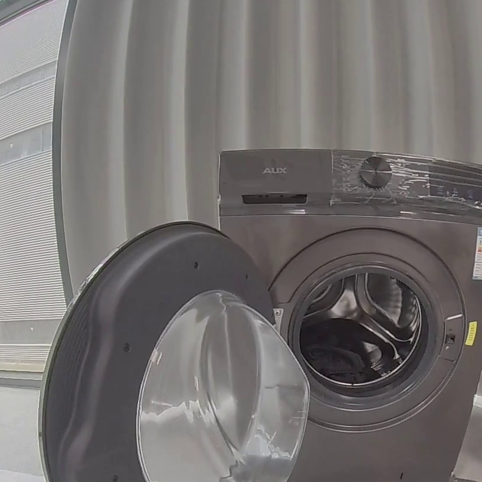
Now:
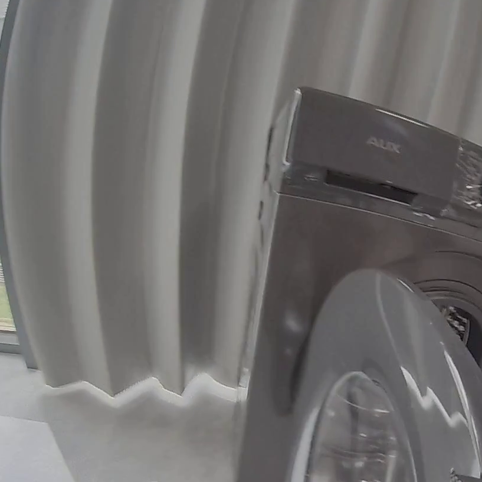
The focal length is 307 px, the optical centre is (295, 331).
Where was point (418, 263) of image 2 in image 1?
[327, 243]
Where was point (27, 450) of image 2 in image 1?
hidden
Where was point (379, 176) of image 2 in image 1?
[275, 190]
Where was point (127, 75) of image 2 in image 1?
[144, 166]
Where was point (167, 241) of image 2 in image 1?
hidden
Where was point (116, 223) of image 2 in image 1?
hidden
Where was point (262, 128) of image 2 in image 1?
hidden
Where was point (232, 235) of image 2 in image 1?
hidden
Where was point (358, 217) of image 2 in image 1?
[271, 220]
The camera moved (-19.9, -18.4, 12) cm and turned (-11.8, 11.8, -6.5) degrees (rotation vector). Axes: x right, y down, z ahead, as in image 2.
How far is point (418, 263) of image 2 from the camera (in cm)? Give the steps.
Same point in image 1: (327, 243)
Lens distortion: too large to triangulate
Depth ~ 40.6 cm
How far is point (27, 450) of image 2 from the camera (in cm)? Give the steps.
Same point in image 1: hidden, so can't triangulate
Depth ~ 65.9 cm
